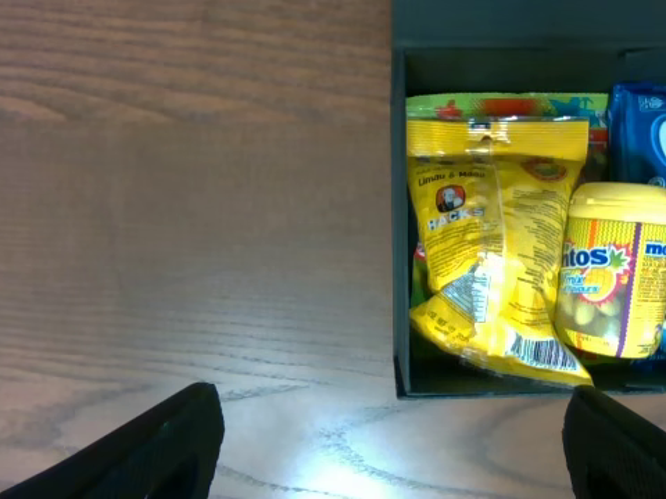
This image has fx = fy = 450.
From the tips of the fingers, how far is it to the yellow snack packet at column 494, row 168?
It's 19.6 centimetres.
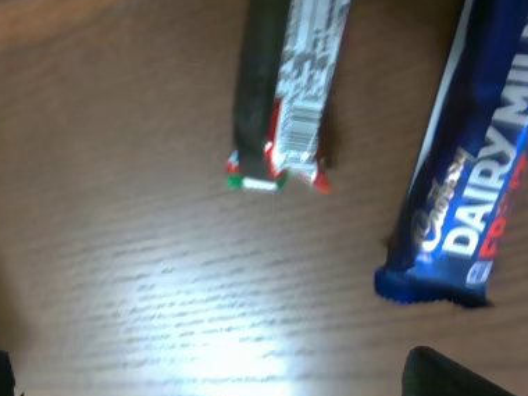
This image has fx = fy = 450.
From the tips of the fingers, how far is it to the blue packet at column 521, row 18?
It's 12.6 centimetres.
